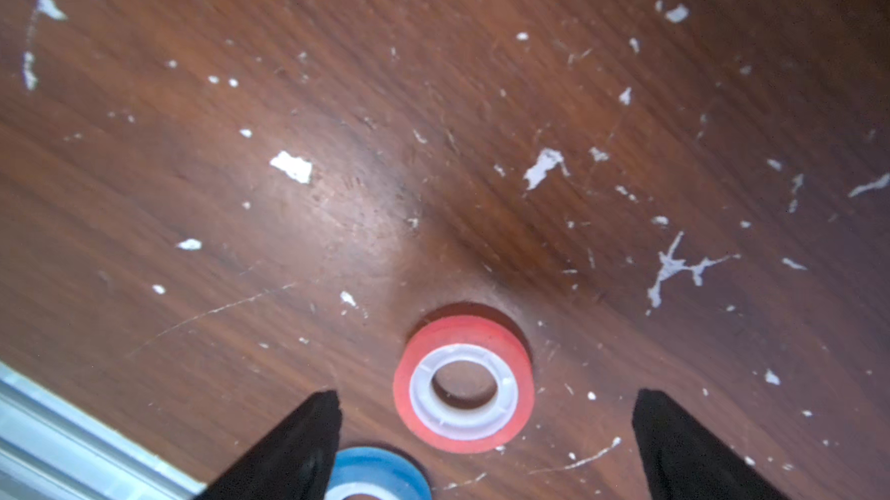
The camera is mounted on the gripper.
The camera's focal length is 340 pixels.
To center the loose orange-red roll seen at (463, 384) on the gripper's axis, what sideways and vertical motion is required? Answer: The gripper should go 1.0 cm to the left and 2.5 cm down.
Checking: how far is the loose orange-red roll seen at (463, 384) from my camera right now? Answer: I'd say 13.3 cm.
